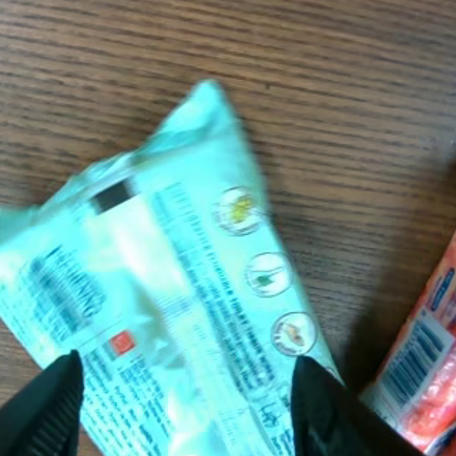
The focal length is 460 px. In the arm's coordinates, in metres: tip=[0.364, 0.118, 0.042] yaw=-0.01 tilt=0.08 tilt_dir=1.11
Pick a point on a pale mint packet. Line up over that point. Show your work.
Pale mint packet: at (161, 284)
Going straight down, the gripper lands at: (182, 295)
Gap right in the image ≈ -0.005 m
Gap up in the image ≈ 0.004 m
Image right, in the arm's axes = (cos(yaw), sin(yaw)) = (cos(-0.01), sin(-0.01)) = (1.000, -0.010)
Image up, in the arm's axes = (-sin(yaw), cos(yaw)) = (0.010, 1.000)
Move = gap right × image right + gap up × image up = -0.005 × (1.000, -0.010) + 0.004 × (0.010, 1.000) = (-0.005, 0.004) m
New position = tip + move = (0.364, 0.118) + (-0.005, 0.004) = (0.359, 0.122) m
Distance to move = √((-0.005)² + 0.004²) = 0.006 m
Already lined up (within 0.02 m)? 0.006 < 0.02, so yes
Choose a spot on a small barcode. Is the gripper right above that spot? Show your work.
Small barcode: at (56, 295)
Going straight down, the gripper lands at: (182, 295)
Gap right in the image ≈ -0.034 m
Gap up in the image ≈ 0.001 m
Image right, in the arm's axes = (cos(yaw), sin(yaw)) = (cos(-0.01), sin(-0.01)) = (1.000, -0.010)
Image up, in the arm's axes = (-sin(yaw), cos(yaw)) = (0.010, 1.000)
Move = gap right × image right + gap up × image up = -0.034 × (1.000, -0.010) + 0.001 × (0.010, 1.000) = (-0.034, 0.001) m
New position = tip + move = (0.364, 0.118) + (-0.034, 0.001) = (0.330, 0.119) m
Distance to move = √((-0.034)² + 0.001²) = 0.034 m
Lined up (within 0.02 m)? 0.034 ≥ 0.02, so no
